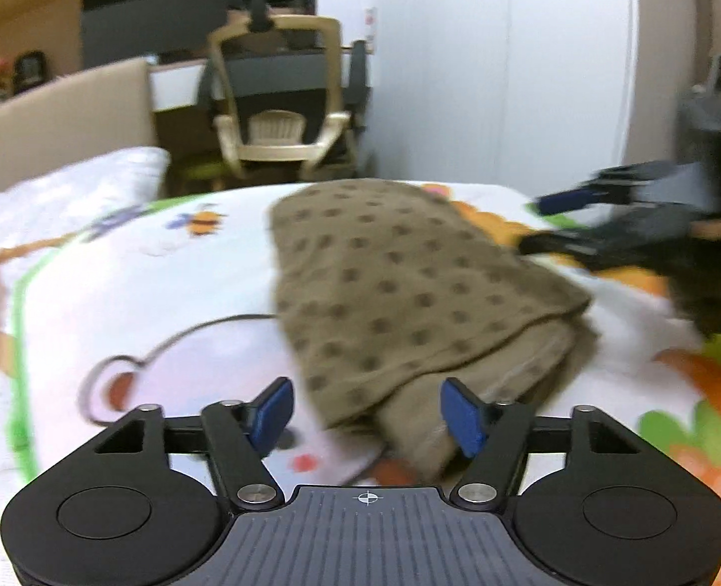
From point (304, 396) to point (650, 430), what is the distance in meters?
0.24

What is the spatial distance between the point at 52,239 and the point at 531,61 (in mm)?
1128

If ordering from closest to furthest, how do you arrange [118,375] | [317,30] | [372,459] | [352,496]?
[352,496] < [372,459] < [118,375] < [317,30]

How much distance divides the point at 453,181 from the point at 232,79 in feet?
2.94

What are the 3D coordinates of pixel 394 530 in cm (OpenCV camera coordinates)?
(0.6, 3.9, 5.2)

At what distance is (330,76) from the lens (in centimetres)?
104.6

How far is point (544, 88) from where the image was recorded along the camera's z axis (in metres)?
0.78

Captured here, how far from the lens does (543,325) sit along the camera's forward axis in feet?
0.70

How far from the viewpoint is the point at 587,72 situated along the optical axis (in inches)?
25.43

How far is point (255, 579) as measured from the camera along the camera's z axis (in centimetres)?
4.0

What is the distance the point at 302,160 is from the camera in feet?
3.84

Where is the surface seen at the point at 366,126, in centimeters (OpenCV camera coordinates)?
(2.6, -78.9, 165.4)

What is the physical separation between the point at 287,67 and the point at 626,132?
1181 mm

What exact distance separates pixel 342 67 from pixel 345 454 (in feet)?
3.81

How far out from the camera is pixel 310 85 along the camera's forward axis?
1306mm

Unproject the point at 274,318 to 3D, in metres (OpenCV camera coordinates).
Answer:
(-0.067, 0.020, 0.288)

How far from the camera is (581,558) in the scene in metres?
0.04

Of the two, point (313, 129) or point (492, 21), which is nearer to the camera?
point (492, 21)

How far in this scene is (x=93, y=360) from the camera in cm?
23.7

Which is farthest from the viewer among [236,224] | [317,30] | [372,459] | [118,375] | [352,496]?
[317,30]

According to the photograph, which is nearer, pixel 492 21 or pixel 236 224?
pixel 236 224

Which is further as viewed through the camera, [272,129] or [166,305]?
[272,129]

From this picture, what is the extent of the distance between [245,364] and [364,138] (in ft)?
5.44
